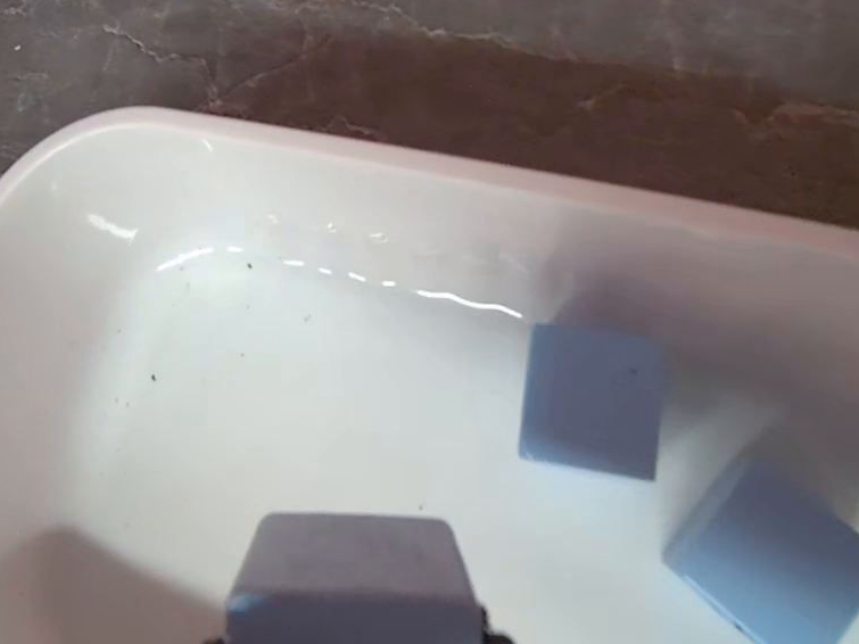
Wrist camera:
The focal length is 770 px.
Prompt: For the log: distance between the blue block at (349, 609) and the white tray at (236, 311)?
Response: A string stretched from the blue block at (349, 609) to the white tray at (236, 311) would measure 15.7 cm.

Prompt: Hey, how wide's the skewed blue cube at (593, 405)?
Response: The skewed blue cube at (593, 405) is approximately 3.0 cm in width.

Prompt: What's the distance to the blue block at (349, 609) from the camera position?
Response: Seen from the camera, the blue block at (349, 609) lies at a depth of 8.6 cm.

